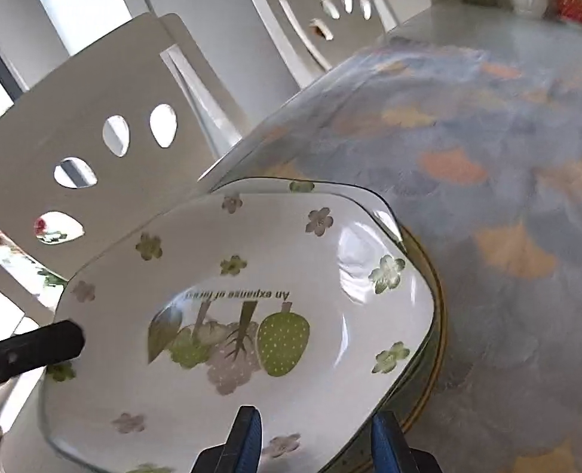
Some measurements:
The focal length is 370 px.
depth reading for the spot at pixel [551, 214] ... 223 millimeters
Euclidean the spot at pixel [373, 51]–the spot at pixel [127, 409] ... 544 millimeters
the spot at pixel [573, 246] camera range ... 201 millimeters
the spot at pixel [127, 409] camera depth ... 137 millimeters
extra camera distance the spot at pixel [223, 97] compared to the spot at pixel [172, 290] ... 276 millimeters
